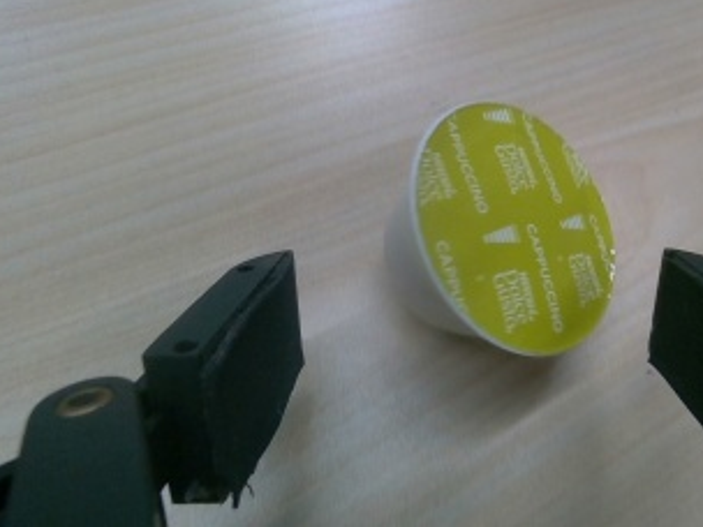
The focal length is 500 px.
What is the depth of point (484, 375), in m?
0.123
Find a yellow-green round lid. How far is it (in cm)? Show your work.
Location: (512, 218)
Endpoints: (462, 106), (564, 350)
Size in the image = sqrt((564 - 462)^2 + (350 - 106)^2) = 264 px
True size ≈ 5.4 cm
Distance = focal length * true size / size in the image = 500 * 5.4 / 264 = 10.2 cm
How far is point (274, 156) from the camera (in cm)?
14.5
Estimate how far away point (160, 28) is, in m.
0.164
